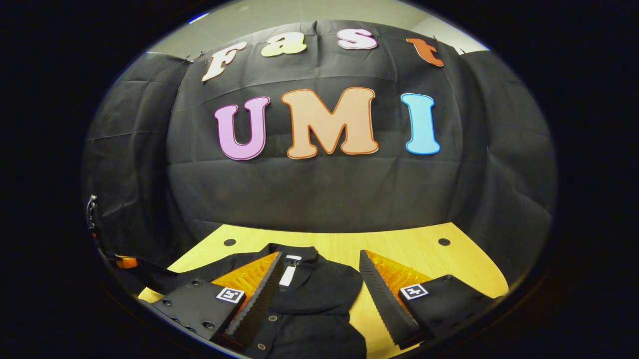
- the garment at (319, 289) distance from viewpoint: 36.7 cm
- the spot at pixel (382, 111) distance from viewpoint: 54.1 cm
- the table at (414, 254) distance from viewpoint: 45.8 cm
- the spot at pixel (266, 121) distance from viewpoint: 60.0 cm
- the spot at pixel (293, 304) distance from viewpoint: 30.8 cm
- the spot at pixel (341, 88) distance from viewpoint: 52.2 cm
